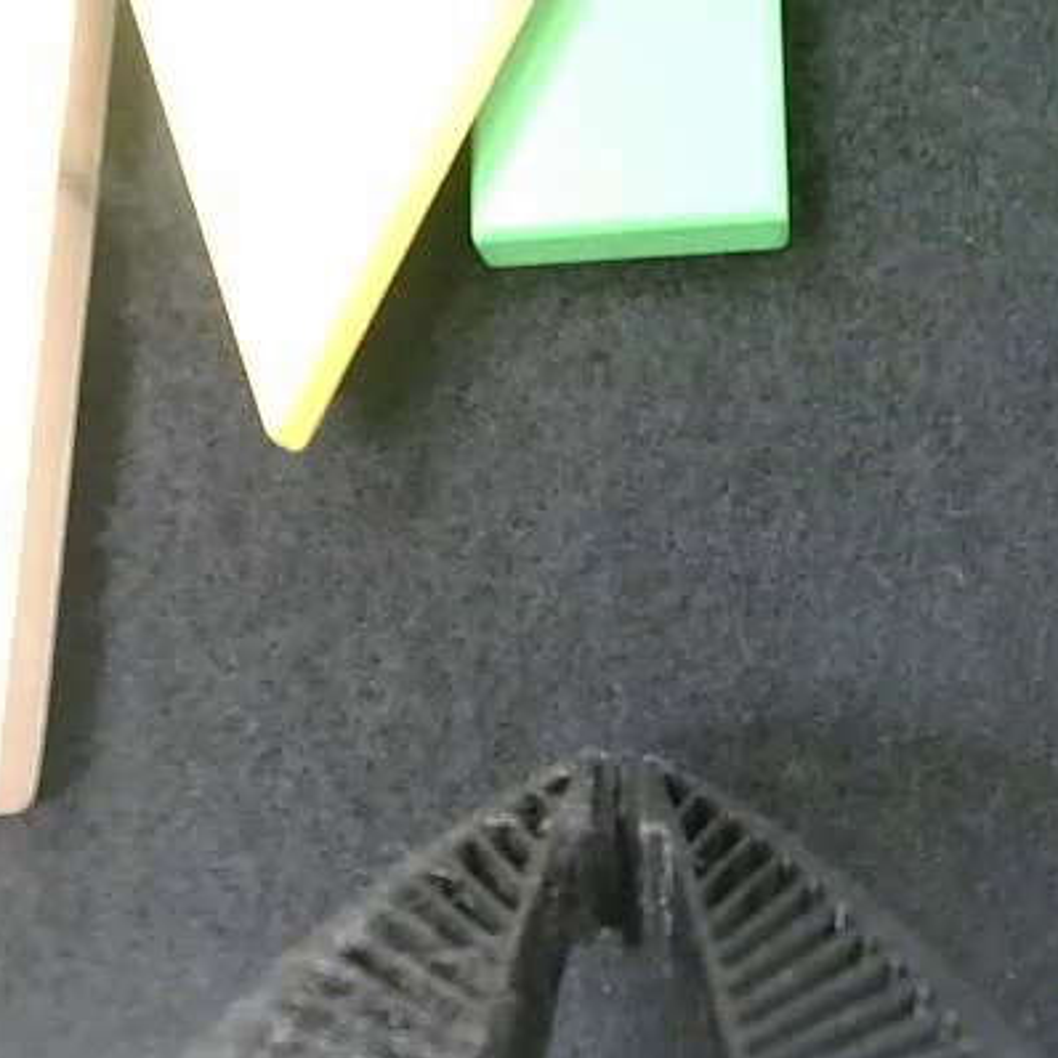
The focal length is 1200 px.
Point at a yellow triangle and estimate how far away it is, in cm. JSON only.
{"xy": [312, 160], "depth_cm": 13.9}
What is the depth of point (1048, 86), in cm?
14.6
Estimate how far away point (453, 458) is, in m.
0.15
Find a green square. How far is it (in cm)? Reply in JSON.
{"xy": [634, 120], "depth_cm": 14.1}
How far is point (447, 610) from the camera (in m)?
0.14
